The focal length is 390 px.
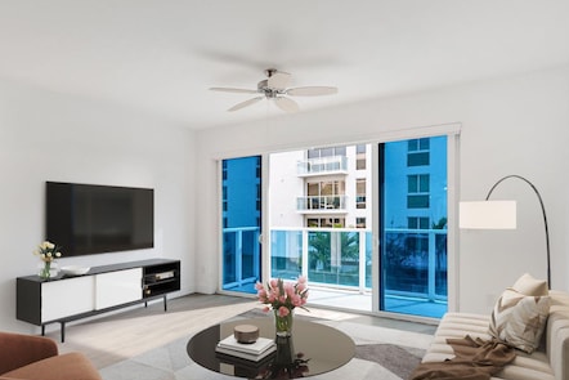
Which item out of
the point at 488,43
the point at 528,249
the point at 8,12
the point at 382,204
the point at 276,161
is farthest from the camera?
the point at 276,161

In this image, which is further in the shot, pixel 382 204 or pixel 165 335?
pixel 382 204

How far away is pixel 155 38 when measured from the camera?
300 cm

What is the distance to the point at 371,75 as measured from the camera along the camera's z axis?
393cm

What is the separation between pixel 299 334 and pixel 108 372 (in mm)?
1508

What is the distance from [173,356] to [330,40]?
2895mm

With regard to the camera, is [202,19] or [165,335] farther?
[165,335]

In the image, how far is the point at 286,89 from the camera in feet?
11.6

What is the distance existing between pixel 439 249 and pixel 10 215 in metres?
4.55

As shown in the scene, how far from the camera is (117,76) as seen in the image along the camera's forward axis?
3.79m

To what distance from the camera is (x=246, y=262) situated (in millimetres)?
6025

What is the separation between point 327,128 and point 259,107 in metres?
0.90

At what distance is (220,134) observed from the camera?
5891 millimetres

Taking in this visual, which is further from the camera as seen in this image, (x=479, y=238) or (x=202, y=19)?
(x=479, y=238)

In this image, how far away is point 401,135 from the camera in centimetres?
460

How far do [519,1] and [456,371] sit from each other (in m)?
2.30

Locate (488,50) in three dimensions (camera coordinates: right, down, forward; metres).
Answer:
(1.68, -1.15, 3.46)

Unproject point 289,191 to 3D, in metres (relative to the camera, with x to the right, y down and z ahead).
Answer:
(0.06, 0.03, 6.76)

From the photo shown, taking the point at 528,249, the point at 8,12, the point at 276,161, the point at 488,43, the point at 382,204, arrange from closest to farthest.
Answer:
the point at 8,12 → the point at 488,43 → the point at 528,249 → the point at 382,204 → the point at 276,161

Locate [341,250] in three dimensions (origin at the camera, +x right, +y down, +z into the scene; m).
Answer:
(0.85, 0.92, 5.96)

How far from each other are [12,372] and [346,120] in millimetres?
4153

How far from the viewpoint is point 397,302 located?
186 inches

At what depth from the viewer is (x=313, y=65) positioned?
11.9 ft
